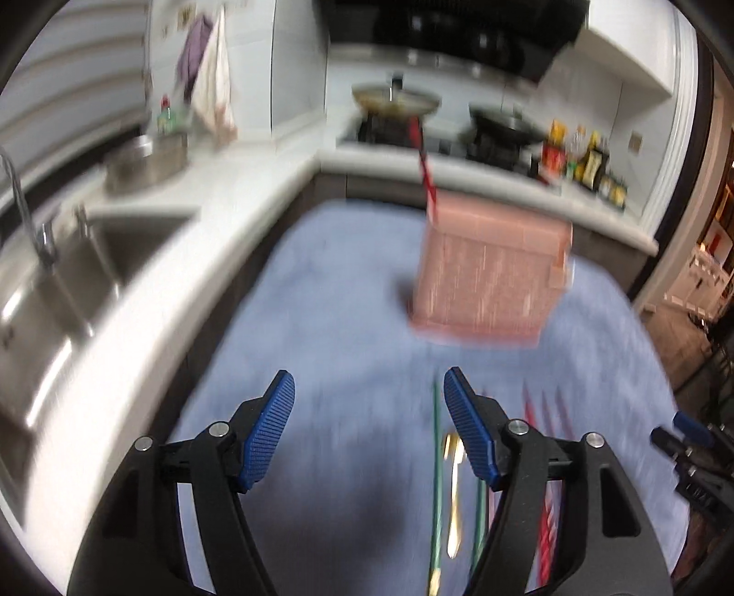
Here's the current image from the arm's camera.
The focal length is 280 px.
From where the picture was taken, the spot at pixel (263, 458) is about 0.073 m away.
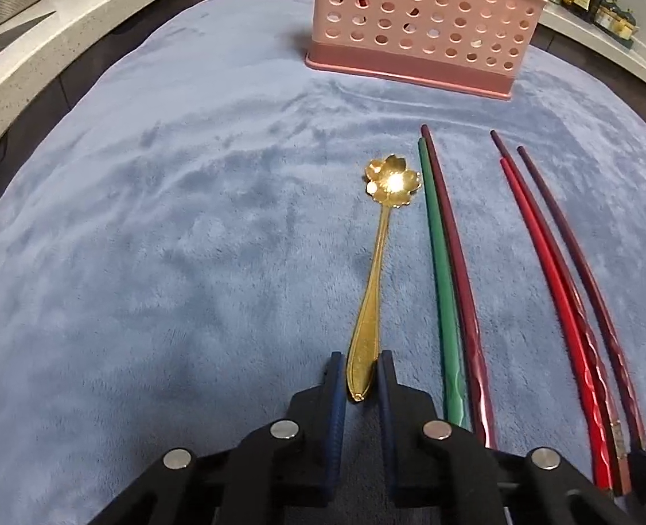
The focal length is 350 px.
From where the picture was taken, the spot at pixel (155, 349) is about 0.119 m away.
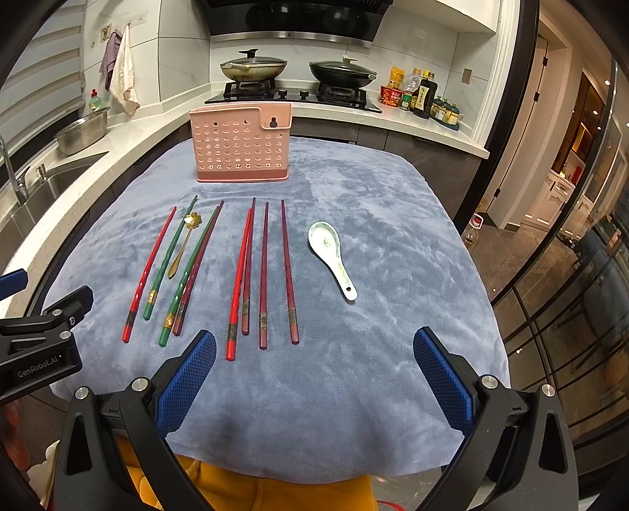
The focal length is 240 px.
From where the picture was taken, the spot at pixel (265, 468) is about 0.146 m away.
